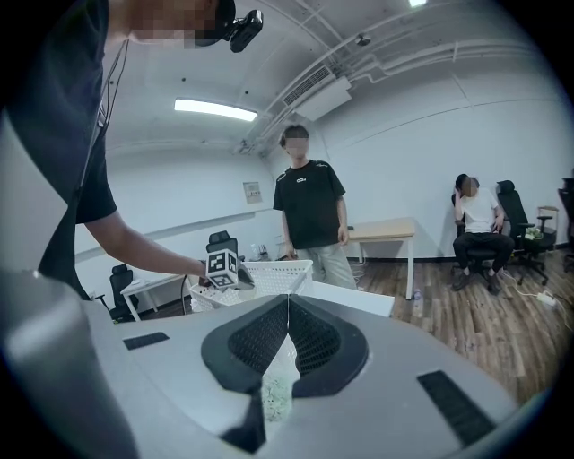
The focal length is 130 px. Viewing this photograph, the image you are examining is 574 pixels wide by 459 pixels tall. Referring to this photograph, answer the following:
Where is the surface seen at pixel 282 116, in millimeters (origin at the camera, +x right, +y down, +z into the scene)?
(-108, -2266, 2241)

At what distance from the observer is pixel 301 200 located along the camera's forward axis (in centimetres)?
101.7

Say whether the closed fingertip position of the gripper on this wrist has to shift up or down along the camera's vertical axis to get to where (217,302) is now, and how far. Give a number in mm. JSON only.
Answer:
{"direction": "down", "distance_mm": 124}

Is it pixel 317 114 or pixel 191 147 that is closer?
pixel 317 114

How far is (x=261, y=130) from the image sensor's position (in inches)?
107.03

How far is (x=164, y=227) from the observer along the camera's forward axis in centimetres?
204.8

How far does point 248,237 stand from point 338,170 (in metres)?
2.460

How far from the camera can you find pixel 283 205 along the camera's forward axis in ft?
3.674

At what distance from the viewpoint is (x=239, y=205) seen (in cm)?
308.2

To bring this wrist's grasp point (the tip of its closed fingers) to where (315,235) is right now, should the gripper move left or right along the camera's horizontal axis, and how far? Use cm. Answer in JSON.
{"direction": "right", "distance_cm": 21.4}

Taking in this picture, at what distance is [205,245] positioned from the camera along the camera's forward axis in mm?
2582

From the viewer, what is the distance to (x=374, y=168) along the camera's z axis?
1886 mm

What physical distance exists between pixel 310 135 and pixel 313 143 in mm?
202

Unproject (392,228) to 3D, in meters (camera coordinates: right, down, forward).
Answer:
(1.223, -0.019, 1.372)

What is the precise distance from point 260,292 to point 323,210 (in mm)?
706

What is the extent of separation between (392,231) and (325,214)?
865mm

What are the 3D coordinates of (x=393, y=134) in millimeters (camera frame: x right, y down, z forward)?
(1600, -1449, 1511)

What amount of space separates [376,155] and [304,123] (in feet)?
5.678

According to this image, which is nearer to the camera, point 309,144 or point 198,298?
point 198,298

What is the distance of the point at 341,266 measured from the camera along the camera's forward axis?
1029 millimetres

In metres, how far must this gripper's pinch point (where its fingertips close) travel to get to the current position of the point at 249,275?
0.395

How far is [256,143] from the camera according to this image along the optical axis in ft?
9.603

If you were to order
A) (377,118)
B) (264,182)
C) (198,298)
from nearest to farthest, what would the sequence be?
(198,298), (377,118), (264,182)

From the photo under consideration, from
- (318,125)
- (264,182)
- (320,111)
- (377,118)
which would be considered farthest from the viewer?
(264,182)

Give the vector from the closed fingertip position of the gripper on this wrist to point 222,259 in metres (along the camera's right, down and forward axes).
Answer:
(-0.164, 0.025, 0.224)

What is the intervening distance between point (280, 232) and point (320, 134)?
8.551ft
